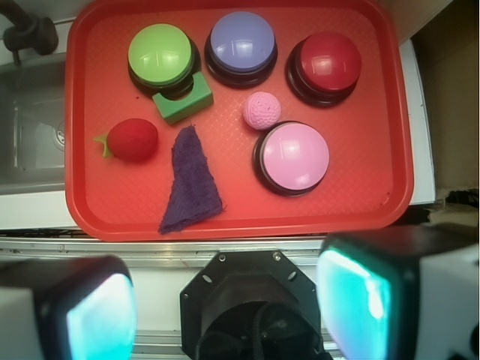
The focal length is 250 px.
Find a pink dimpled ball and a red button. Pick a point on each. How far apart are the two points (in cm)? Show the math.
Pink dimpled ball: pixel (262, 109), depth ≈ 26.1 cm
Red button: pixel (331, 60), depth ≈ 26.5 cm
Offset across the image ≈ 9.5 cm
Depth offset = 26.5 − 26.1 = 0.4 cm
Total distance = √(offset across the image² + depth offset²) = √(9.5² + 0.4²) = 9.5 cm
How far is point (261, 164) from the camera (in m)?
0.266
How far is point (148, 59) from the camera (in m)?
0.261
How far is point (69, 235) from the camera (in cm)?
29.0
